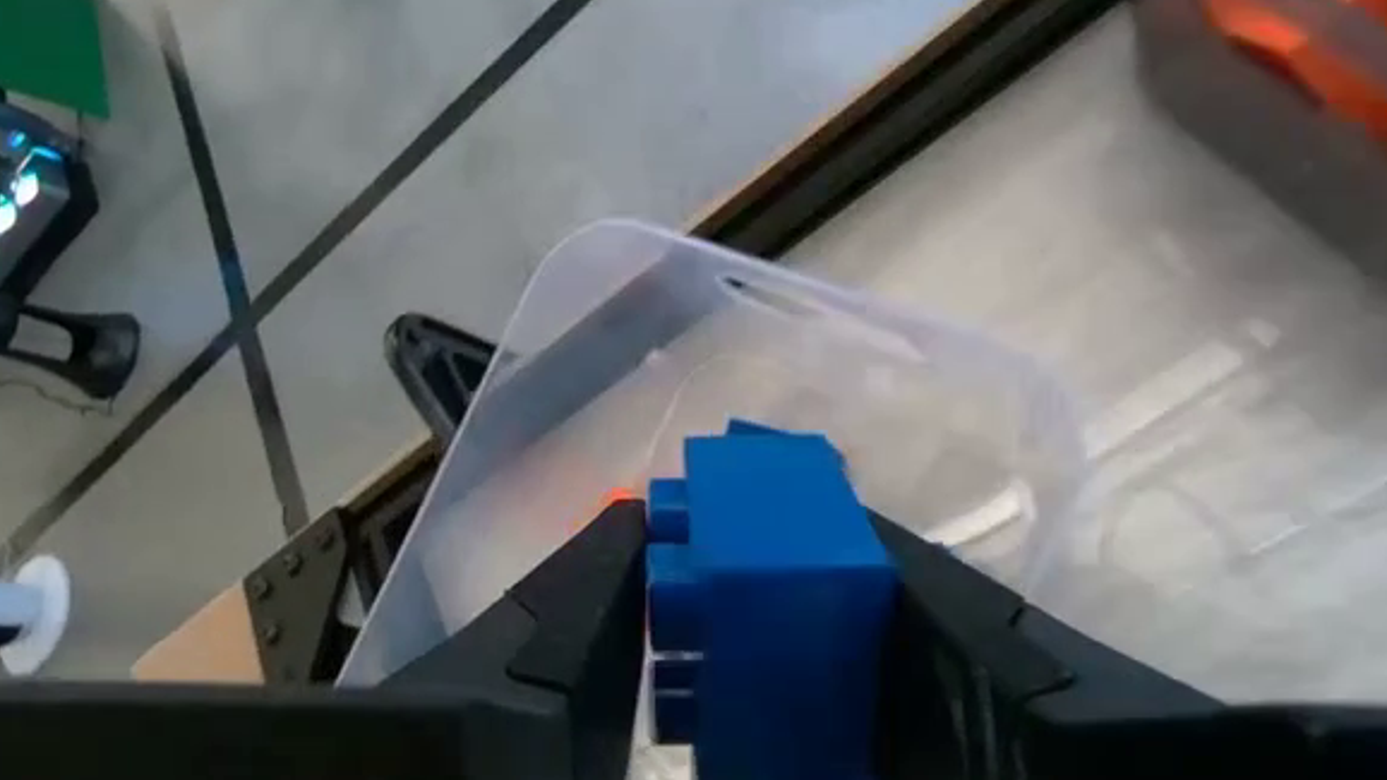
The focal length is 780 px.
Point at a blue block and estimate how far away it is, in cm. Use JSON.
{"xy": [769, 567], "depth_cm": 7.9}
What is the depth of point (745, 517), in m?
0.088
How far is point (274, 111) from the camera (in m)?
1.852
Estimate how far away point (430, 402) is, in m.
0.272
